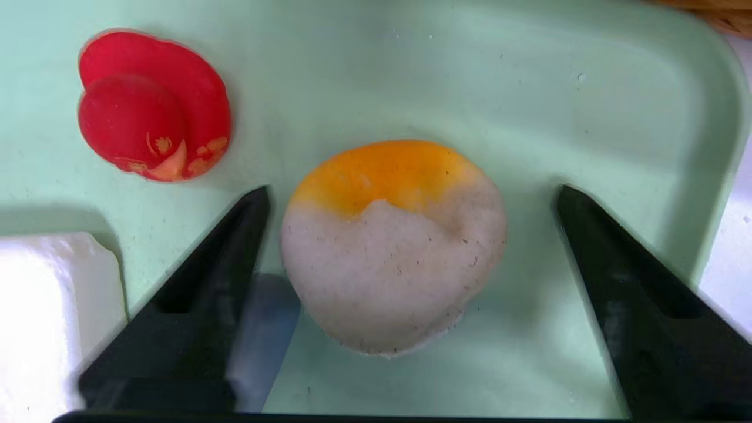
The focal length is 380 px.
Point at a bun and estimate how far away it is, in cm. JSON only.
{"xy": [393, 247], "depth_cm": 9.6}
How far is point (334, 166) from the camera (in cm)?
11.2
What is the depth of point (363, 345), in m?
0.098
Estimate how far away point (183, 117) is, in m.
0.113
